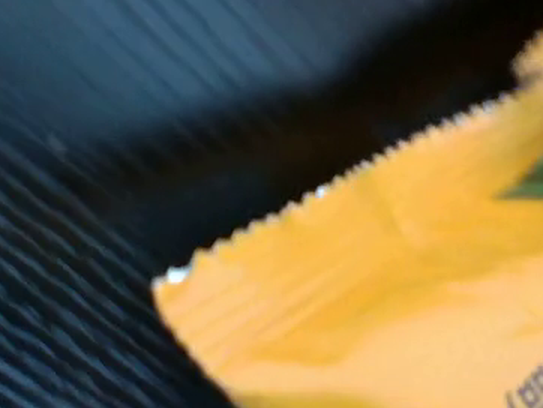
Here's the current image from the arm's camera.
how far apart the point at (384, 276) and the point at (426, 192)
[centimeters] 2.0 cm
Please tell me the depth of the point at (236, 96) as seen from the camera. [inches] 6.7 in
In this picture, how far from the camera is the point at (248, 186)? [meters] 0.171 m
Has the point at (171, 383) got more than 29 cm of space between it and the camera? no
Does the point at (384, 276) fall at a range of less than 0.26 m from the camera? yes
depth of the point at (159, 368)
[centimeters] 16.2 cm
